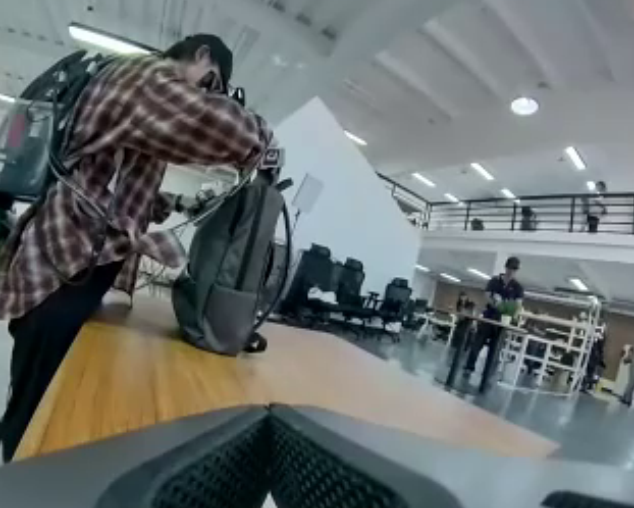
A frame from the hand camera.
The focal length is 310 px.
Operator: Estimate depth: the point at (331, 35).
Robot: about 233.3 centimeters
Operator: The plaid shirt at pixel (127, 180) — depth?
Robot: about 57.7 centimeters
Operator: Judge whether the point at (29, 341) lies more than 20 centimeters away from the camera.
Robot: yes
